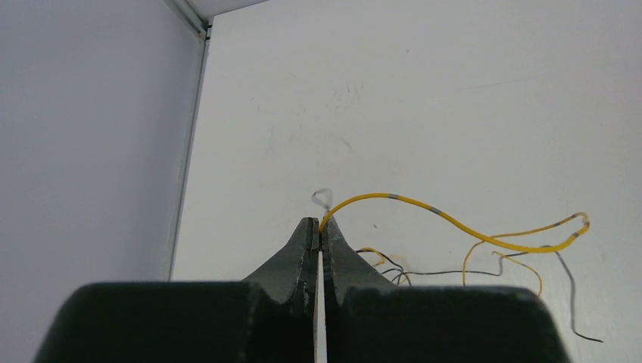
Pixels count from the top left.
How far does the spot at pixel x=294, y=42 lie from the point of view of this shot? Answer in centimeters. 54.6 centimeters
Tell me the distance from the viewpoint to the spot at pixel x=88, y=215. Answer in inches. 17.2 inches
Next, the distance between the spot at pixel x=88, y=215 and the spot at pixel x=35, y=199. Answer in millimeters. 65 millimeters
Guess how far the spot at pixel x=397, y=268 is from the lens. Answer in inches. 14.8 inches
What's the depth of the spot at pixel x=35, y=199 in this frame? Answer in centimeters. 38.1 centimeters
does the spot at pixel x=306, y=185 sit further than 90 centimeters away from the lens no
